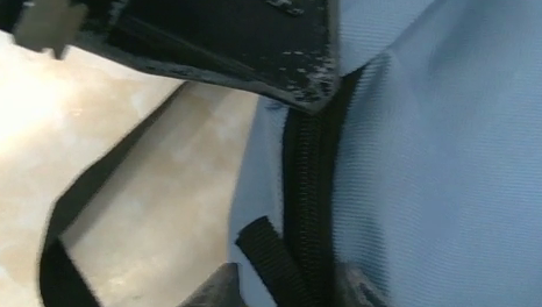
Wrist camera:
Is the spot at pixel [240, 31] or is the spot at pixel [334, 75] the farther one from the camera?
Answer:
The spot at pixel [334, 75] sits farther back.
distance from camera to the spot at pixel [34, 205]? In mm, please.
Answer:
218 millimetres from the camera.
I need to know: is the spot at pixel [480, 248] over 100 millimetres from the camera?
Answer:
yes
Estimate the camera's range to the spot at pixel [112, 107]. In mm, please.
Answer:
Estimated at 234 millimetres.
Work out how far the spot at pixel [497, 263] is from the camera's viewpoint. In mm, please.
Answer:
Estimated at 158 millimetres.
